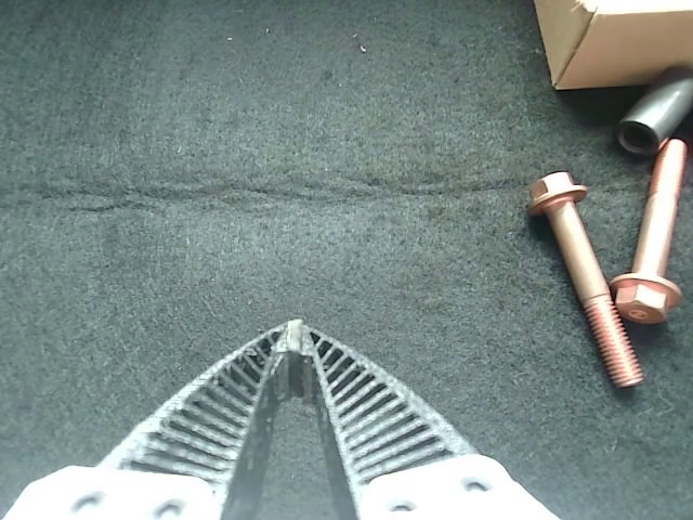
Is the distance from the camera to the spot at pixel (611, 76) greater than the distance to the spot at pixel (539, 343)? Yes or no?
Yes
